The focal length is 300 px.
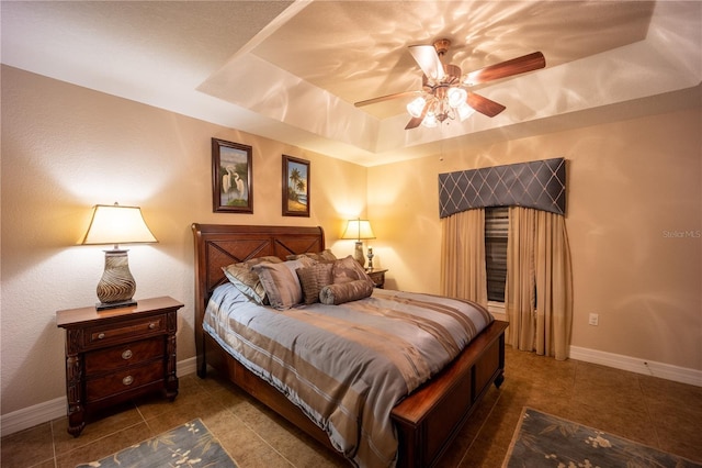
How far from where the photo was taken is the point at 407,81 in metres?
3.00

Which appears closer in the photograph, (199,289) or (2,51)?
(2,51)

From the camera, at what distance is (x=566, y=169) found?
321cm

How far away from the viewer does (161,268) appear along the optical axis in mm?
2723

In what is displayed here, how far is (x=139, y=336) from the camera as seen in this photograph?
2.22 metres

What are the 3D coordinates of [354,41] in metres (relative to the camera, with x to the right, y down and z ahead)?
(0.03, -1.54, 2.36)

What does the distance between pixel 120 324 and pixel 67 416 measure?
0.74 m

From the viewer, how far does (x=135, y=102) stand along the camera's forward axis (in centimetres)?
259

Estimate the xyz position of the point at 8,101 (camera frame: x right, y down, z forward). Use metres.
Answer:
(-2.38, -0.92, 2.05)

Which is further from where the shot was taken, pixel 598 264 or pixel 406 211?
pixel 406 211

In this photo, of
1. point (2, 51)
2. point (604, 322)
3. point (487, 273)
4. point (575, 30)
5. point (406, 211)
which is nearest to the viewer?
point (2, 51)

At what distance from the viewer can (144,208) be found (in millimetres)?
2643

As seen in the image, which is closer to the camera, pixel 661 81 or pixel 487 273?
pixel 661 81

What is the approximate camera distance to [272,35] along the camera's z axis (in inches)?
89.8

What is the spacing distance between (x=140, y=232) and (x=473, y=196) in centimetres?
354

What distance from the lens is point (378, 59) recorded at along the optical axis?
2.62 m

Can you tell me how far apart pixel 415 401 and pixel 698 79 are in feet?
10.4

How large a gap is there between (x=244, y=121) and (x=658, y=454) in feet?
13.3

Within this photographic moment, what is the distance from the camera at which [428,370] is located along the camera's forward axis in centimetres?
159

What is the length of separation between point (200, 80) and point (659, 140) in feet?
13.5

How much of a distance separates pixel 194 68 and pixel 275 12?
90 centimetres

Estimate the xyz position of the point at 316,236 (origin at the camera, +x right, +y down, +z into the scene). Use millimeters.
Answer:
(-471, 37, 4035)

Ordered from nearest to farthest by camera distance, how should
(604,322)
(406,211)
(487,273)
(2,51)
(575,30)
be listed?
(2,51) → (575,30) → (604,322) → (487,273) → (406,211)
